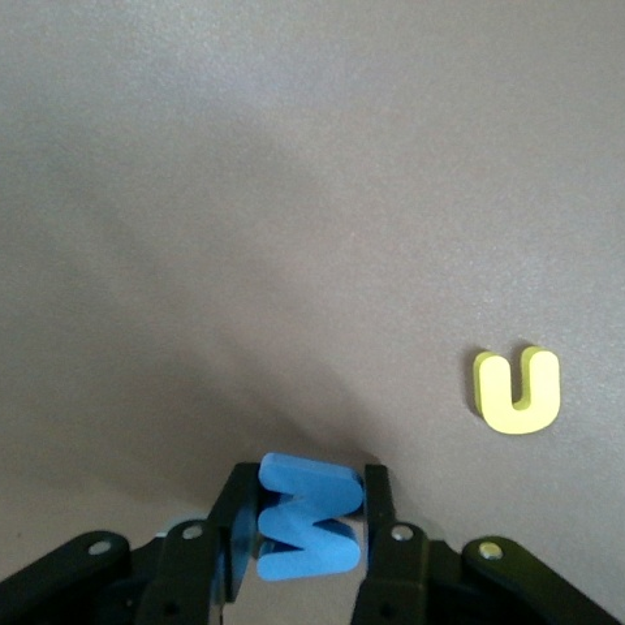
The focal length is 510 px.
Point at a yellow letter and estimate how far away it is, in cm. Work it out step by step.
Position in the image: (535, 410)
Edge pixels: (475, 390), (559, 390)
Span in the image = 559 - 475 = 84 px
Actual span ~ 2.5 cm
Distance from the camera = focal length * actual span / span in the image = 510 * 2.5 / 84 = 15.2 cm
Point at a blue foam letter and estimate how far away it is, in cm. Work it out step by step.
Position in the image: (309, 543)
Edge pixels: (308, 575), (311, 460)
Span in the image = sqrt((311 - 308)**2 + (575 - 460)**2) = 115 px
Actual span ~ 3.4 cm
Distance from the camera = focal length * actual span / span in the image = 510 * 3.4 / 115 = 15.1 cm
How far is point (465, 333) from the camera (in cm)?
15.2
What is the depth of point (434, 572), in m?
0.109
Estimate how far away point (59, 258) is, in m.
0.145
